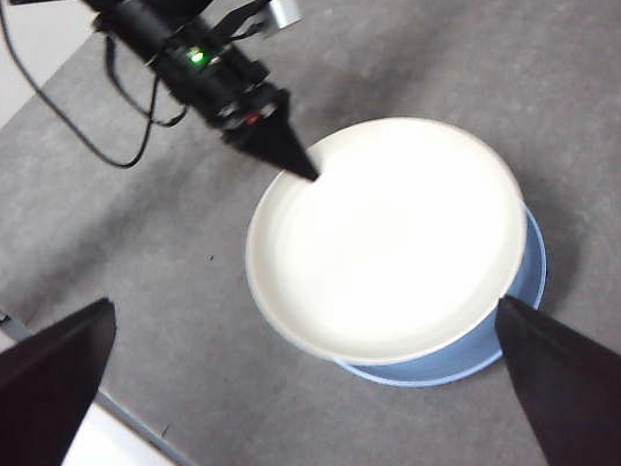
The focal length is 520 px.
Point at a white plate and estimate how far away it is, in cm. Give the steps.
Location: (379, 260)
Endpoints: (280, 331), (494, 152)
Size in the image = √((494 - 280)² + (331 - 152)²) = 279 px
Physical size ≈ 19.6 cm
Depth = focal length · physical size / size in the image = 520 · 19.6 / 279 = 36.5 cm
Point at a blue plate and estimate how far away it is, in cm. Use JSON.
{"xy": [476, 351], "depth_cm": 36.4}
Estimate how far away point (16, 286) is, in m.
0.586
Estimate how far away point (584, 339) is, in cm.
9.8
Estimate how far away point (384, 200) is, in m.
0.409
